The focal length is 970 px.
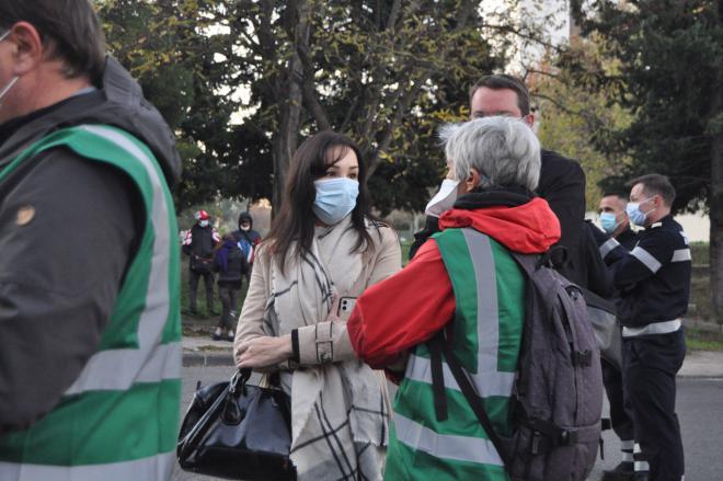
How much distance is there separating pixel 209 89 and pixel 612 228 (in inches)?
529

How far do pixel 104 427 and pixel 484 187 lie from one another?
1.59m

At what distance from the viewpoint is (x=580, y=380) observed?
2.60m

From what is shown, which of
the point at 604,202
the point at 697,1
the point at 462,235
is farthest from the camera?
the point at 697,1

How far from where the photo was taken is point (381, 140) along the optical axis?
16531 mm

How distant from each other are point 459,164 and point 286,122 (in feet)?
43.0

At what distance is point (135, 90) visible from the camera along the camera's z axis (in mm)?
1734

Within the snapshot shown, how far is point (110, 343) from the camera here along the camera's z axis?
1.55 m

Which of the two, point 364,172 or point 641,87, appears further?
point 641,87

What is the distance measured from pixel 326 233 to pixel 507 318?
1199 millimetres

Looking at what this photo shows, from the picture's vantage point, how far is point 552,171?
3.50m

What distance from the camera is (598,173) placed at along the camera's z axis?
141ft

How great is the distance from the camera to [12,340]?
4.55 feet

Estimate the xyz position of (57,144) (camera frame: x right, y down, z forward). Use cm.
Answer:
(-46, -15, 148)

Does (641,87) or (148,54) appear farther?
(641,87)

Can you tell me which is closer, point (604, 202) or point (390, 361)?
point (390, 361)

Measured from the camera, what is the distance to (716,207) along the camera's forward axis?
65.1 ft

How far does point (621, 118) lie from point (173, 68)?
2923cm

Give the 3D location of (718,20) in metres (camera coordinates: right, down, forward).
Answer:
(6.97, -4.30, 19.00)

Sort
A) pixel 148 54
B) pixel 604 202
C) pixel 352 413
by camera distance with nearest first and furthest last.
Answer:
pixel 352 413, pixel 604 202, pixel 148 54

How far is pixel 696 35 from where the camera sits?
18.1 meters

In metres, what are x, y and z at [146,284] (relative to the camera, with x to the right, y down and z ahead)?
(-0.35, 0.07, 1.59)

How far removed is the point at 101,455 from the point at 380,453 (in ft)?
6.23
